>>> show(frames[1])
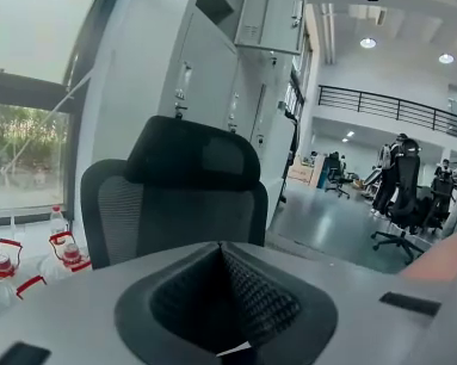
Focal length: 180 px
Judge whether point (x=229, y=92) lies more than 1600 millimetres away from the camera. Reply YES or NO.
NO.
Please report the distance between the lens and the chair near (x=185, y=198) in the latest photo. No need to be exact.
476 millimetres.
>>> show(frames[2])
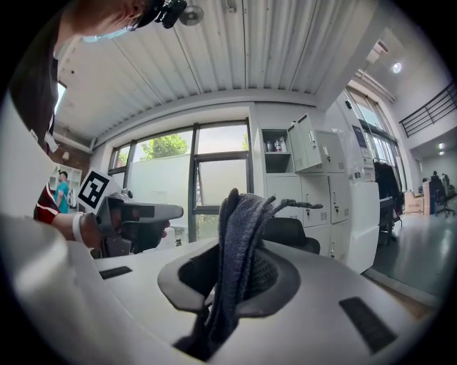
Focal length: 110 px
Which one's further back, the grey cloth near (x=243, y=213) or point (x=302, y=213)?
Point (x=302, y=213).
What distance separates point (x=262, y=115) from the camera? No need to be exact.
1504 millimetres.
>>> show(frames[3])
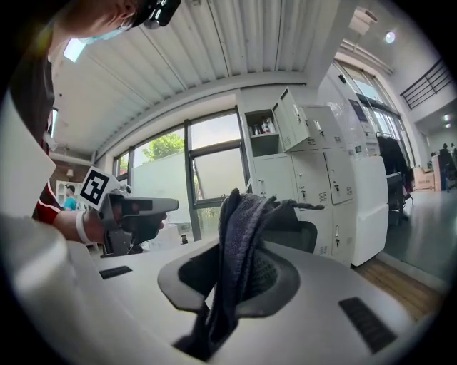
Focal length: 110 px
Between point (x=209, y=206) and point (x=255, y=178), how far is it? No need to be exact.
1042 millimetres.
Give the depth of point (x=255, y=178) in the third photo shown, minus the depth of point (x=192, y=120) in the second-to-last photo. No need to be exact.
-968 millimetres.
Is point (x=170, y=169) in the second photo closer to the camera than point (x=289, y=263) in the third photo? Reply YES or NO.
NO.
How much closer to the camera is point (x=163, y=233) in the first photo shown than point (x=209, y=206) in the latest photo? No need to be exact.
1167 millimetres.
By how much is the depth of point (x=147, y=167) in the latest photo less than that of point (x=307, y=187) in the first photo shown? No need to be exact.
2448 millimetres.
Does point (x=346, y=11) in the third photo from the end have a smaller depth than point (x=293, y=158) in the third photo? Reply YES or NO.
NO.
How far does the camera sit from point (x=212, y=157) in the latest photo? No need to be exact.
1760 millimetres.
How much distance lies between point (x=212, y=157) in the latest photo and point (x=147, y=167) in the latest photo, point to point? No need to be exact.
1552 millimetres.
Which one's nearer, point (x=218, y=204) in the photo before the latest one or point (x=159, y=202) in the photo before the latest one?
Point (x=159, y=202) in the photo before the latest one.
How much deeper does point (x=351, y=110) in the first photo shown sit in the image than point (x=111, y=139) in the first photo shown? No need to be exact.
4131 millimetres.
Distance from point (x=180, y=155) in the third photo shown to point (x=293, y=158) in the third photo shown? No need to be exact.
1797 millimetres.
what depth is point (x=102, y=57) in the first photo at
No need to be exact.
627 millimetres.
